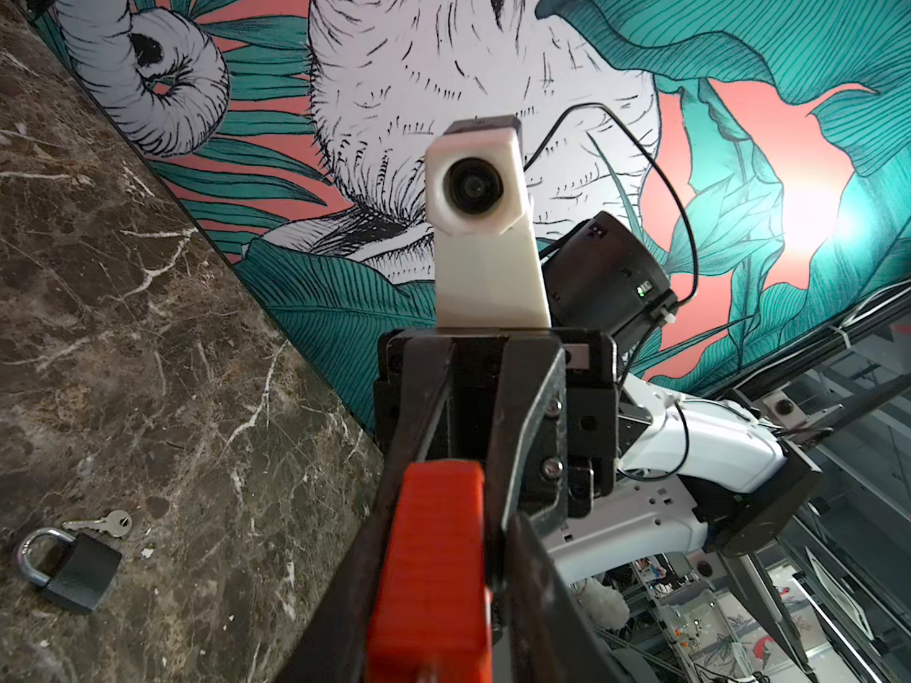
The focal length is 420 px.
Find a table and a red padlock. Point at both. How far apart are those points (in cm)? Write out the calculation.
Table: at (51, 262), depth ≈ 33.5 cm
Red padlock: at (430, 558), depth ≈ 7.9 cm
Difference in the image plane ≈ 31.9 cm
Depth difference = 33.5 - 7.9 = 25.6 cm
Distance = sqrt(difference in the image plane^2 + depth difference^2) = sqrt(31.9^2 + 25.6^2) = 40.9 cm
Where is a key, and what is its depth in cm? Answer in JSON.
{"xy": [101, 524], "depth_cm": 26.9}
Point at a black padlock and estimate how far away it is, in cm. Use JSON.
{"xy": [74, 567], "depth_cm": 23.7}
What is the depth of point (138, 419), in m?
0.330
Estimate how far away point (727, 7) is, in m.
0.544
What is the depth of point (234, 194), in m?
0.605
